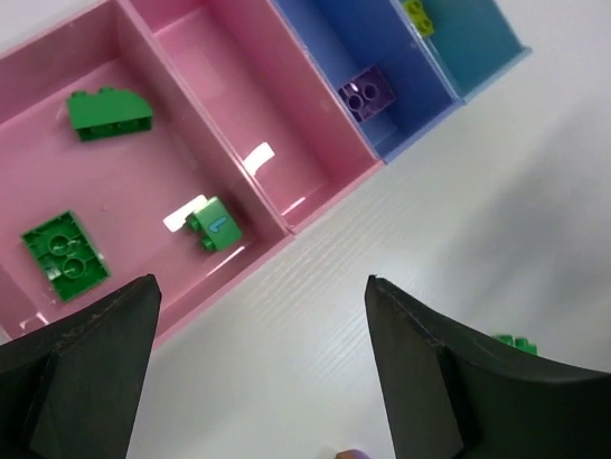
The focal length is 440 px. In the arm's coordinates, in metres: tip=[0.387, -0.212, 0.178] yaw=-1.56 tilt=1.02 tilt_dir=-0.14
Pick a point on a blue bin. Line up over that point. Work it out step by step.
Blue bin: pixel (339, 7)
Going straight down, the gripper lands at: (225, 287)
Offset right in the image ≈ 0.086 m
Offset up in the image ≈ 0.205 m
Image right, in the arm's axes = (cos(yaw), sin(yaw)) = (cos(-1.56), sin(-1.56)) = (0.011, -1.000)
Image up, in the arm's axes = (-sin(yaw), cos(yaw)) = (1.000, 0.011)
Move = offset right × image right + offset up × image up = 0.086 × (0.011, -1.000) + 0.205 × (1.000, 0.011) = (0.206, -0.084) m
Goal = tip + move = (0.387, -0.212) + (0.206, -0.084) = (0.593, -0.296) m
Length of the move = √(0.206² + (-0.084)²) = 0.222 m
Lined up to begin with (within 0.02 m)? 0.222 ≥ 0.02, so no
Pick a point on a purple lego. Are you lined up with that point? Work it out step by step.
Purple lego: pixel (367, 94)
Going straight down, the gripper lands at: (225, 287)
Offset right in the image ≈ 0.114 m
Offset up in the image ≈ 0.146 m
Image right, in the arm's axes = (cos(yaw), sin(yaw)) = (cos(-1.56), sin(-1.56)) = (0.011, -1.000)
Image up, in the arm's axes = (-sin(yaw), cos(yaw)) = (1.000, 0.011)
Move = offset right × image right + offset up × image up = 0.114 × (0.011, -1.000) + 0.146 × (1.000, 0.011) = (0.147, -0.112) m
Goal = tip + move = (0.387, -0.212) + (0.147, -0.112) = (0.534, -0.324) m
Length of the move = √(0.147² + (-0.112)²) = 0.185 m
Lined up (within 0.02 m)? 0.185 ≥ 0.02, so no
